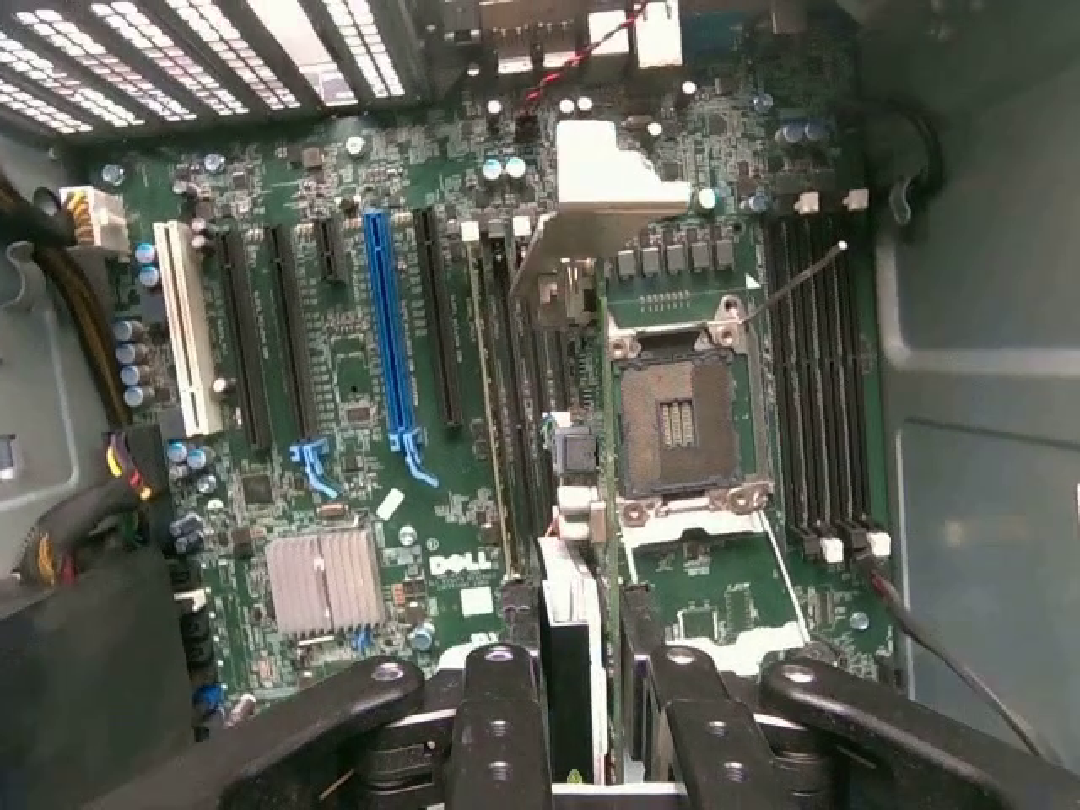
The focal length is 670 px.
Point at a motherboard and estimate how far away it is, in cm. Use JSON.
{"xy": [380, 422], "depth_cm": 28.3}
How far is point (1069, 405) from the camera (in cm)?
19.4
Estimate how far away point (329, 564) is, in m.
0.278
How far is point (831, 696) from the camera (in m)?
0.095
